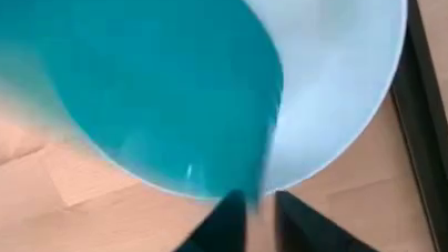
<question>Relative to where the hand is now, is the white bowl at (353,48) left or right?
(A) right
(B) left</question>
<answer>A</answer>
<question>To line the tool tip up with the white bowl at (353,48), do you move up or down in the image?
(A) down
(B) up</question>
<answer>B</answer>
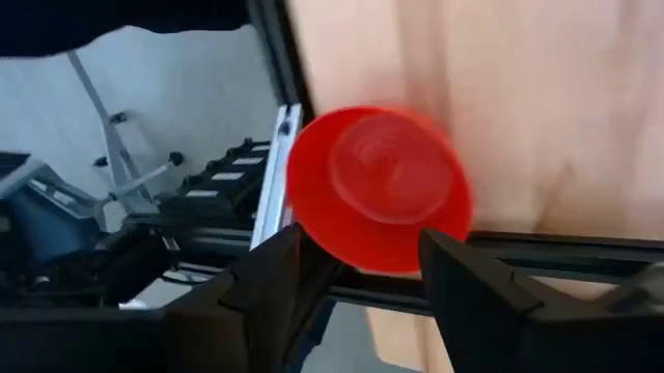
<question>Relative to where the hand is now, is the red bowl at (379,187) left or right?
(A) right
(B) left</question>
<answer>A</answer>
